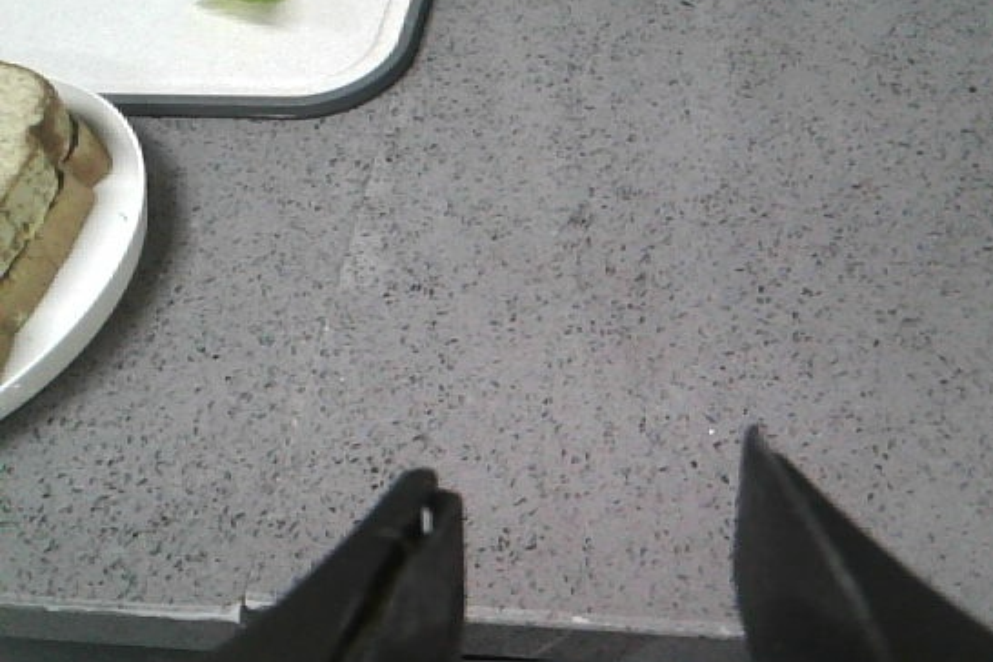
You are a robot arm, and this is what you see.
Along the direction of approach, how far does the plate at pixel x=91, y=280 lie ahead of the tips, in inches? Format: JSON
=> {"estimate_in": 7.9}
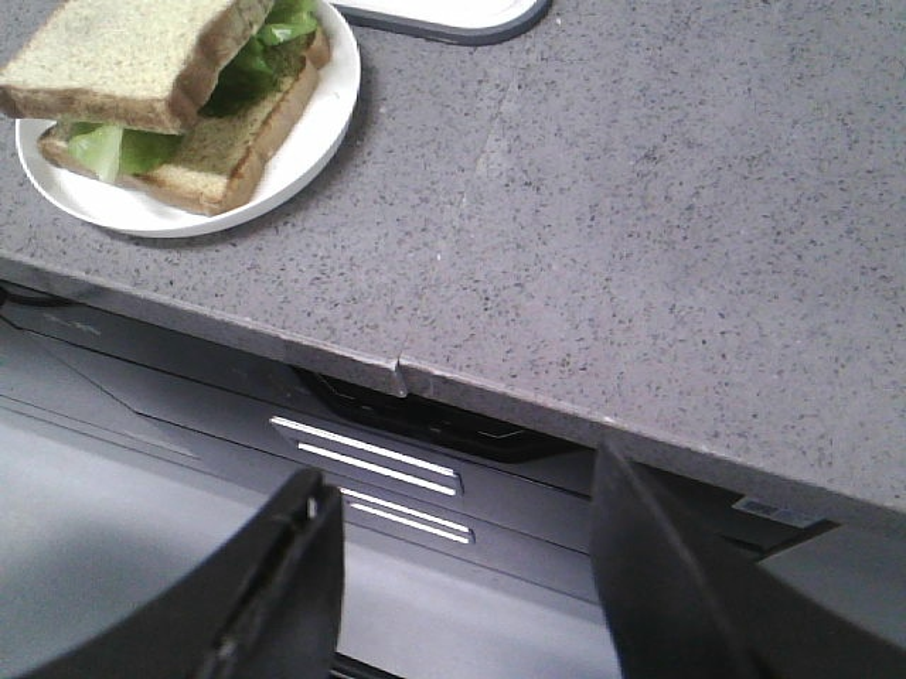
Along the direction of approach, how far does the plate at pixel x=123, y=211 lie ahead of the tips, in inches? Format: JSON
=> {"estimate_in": 10.0}
